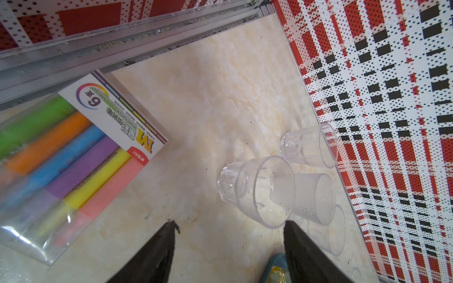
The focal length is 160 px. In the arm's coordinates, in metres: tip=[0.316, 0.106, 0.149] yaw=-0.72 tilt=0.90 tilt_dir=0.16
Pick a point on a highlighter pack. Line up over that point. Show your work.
Highlighter pack: at (80, 152)
Where the gripper would land: (161, 198)
Error right in the image ≈ -0.081 m
Error up in the image ≈ 0.049 m
Image right, in the arm's axes = (cos(yaw), sin(yaw)) = (cos(-0.72), sin(-0.72)) = (0.752, -0.659)
Image up, in the arm's axes = (-sin(yaw), cos(yaw)) = (0.659, 0.752)
Move = error right × image right + error up × image up = -0.081 × (0.752, -0.659) + 0.049 × (0.659, 0.752) = (-0.029, 0.090) m
Goal = tip + move = (0.316, 0.106) + (-0.029, 0.090) = (0.287, 0.196) m
Length of the move = √((-0.029)² + 0.090²) = 0.095 m
Lined up before moving (within 0.02 m)? 0.095 ≥ 0.02, so no
